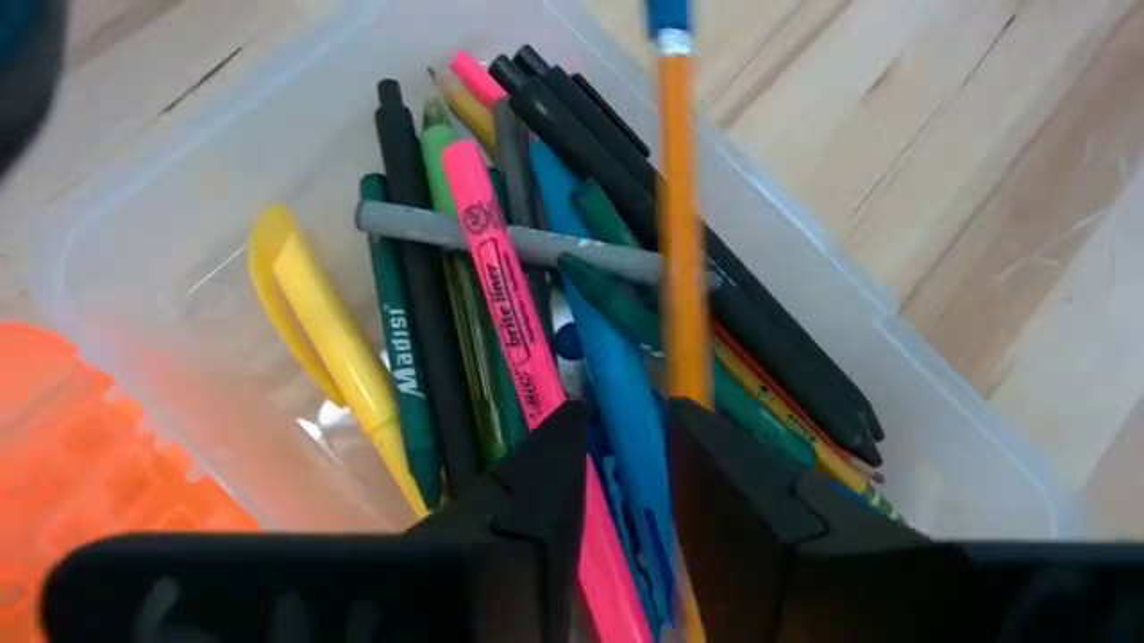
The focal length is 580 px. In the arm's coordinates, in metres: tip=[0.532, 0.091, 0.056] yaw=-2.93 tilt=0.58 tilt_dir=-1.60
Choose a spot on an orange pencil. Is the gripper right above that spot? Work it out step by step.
Orange pencil: at (678, 215)
Going straight down, the gripper lands at: (607, 432)
Error right in the picture ≈ 0.014 m
Error up in the picture ≈ 0.046 m
Picture right, in the arm's axes = (cos(yaw), sin(yaw)) = (cos(-2.93), sin(-2.93)) = (-0.978, -0.210)
Picture up, in the arm's axes = (-sin(yaw), cos(yaw)) = (0.210, -0.978)
Move = error right × picture right + error up × picture up = 0.014 × (-0.978, -0.210) + 0.046 × (0.210, -0.978) = (-0.004, -0.048) m
Goal = tip + move = (0.532, 0.091) + (-0.004, -0.048) = (0.528, 0.043) m
Length of the move = √((-0.004)² + (-0.048)²) = 0.048 m
Lined up (within 0.02 m)? 0.048 ≥ 0.02, so no
